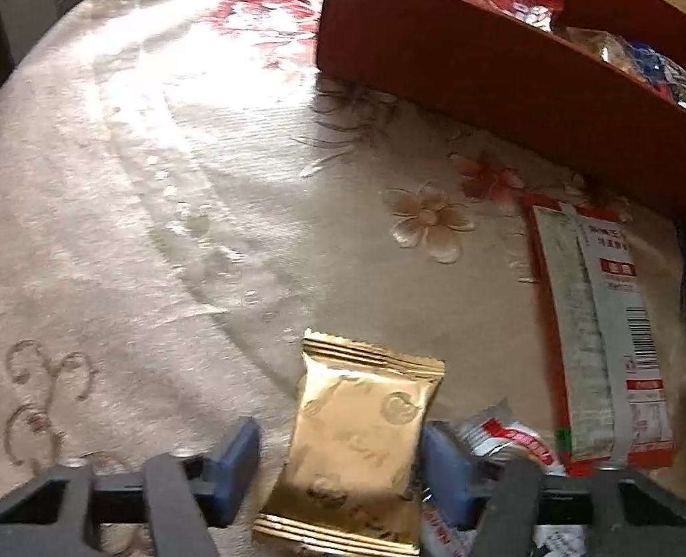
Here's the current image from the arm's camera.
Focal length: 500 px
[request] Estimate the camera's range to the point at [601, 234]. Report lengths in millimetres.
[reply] 217 millimetres
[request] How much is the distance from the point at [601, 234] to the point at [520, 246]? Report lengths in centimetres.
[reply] 4.5 centimetres
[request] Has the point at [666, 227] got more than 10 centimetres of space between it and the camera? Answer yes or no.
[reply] yes
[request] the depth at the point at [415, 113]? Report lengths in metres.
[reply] 0.245 metres
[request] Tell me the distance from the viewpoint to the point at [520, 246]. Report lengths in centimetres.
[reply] 21.5 centimetres
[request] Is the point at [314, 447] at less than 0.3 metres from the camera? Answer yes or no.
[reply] yes
